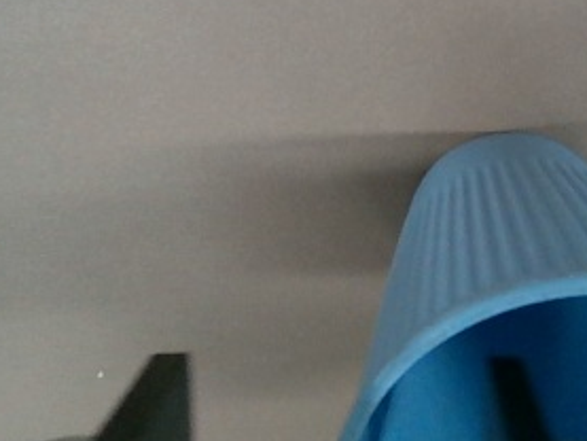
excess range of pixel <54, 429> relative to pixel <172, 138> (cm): 4.3
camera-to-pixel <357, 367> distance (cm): 25.2
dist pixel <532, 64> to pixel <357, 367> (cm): 10.4
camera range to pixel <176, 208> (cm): 23.5
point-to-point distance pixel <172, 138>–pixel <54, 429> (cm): 10.3
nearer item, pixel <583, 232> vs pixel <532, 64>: pixel <583, 232>
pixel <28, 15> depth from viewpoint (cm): 21.6
